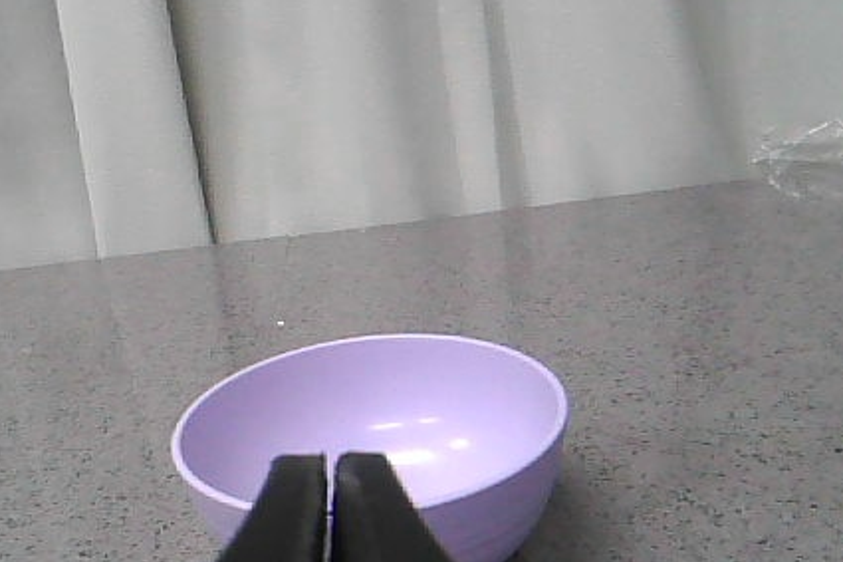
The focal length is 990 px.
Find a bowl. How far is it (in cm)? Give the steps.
Location: (467, 416)
Edges: (184, 412), (558, 472)
Apparent size = √((558 - 184)² + (472 - 412)²) = 379 px
Real size ≈ 13.2 cm
Distance from the camera = focal length × real size / apparent size = 990 × 13.2 / 379 = 34.5 cm
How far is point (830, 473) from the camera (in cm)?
36.8
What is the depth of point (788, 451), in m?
0.387
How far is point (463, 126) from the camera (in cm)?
78.0
